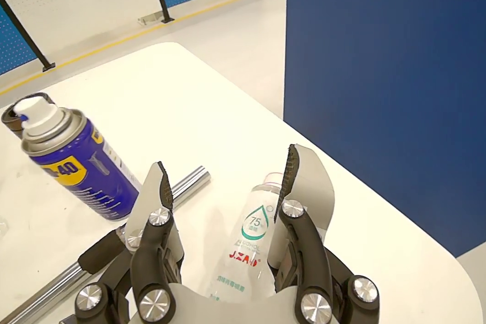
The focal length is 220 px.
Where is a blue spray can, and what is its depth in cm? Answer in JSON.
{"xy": [59, 139], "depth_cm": 13.7}
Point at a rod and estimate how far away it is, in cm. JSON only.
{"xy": [51, 294], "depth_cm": 15.5}
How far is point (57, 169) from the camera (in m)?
0.143
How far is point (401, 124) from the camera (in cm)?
45.1
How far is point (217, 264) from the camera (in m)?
0.165
